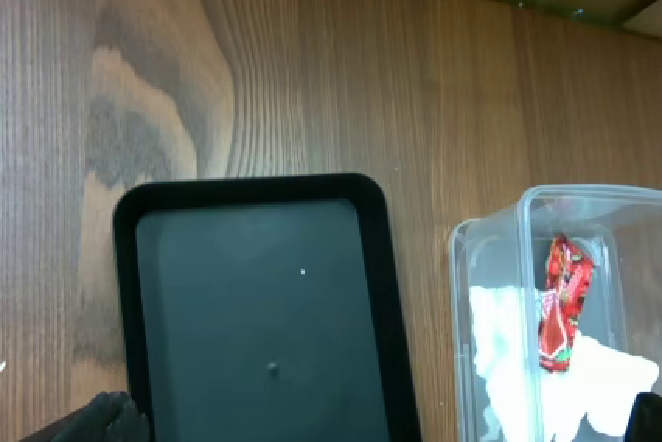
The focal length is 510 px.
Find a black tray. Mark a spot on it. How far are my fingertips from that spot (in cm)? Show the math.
Where the fingertips would meet: pixel (381, 418), depth ≈ 9.5 cm
Black tray: pixel (269, 357), depth ≈ 37.3 cm
Forward = object depth − fingertip depth = 37.3 − 9.5 = 27.8 cm
Right of the fingertips ≈ -8.5 cm
Down from the fingertips ≈ 5.3 cm
Distance = √(forward² + right² + down²) = √(27.8² + (-8.5)² + 5.3²) = 29.5 cm
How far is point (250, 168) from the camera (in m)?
0.389
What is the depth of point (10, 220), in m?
0.326
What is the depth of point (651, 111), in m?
0.568
